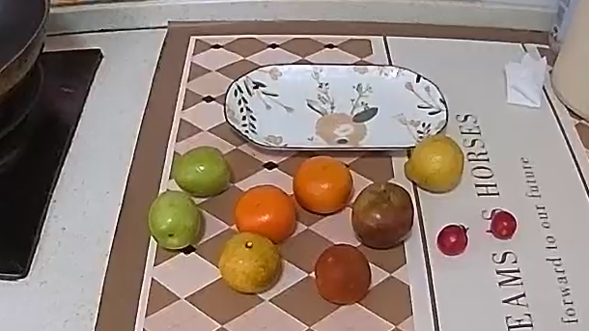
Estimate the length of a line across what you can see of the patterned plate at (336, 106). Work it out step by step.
Real size ≈ 28.4 cm
Edges: (223, 107), (448, 107)
Apparent size = 448 - 223 = 225 px
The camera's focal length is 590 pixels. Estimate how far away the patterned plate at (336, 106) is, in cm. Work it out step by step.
Distance = focal length * real size / apparent size = 590 * 28.4 / 225 = 74.5 cm
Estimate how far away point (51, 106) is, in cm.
77.7
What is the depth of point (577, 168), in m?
0.669
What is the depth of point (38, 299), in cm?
58.1
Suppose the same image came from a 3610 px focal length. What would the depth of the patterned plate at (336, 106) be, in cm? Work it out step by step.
Distance = focal length * real size / apparent size = 3610 * 28.4 / 225 = 455.7 cm
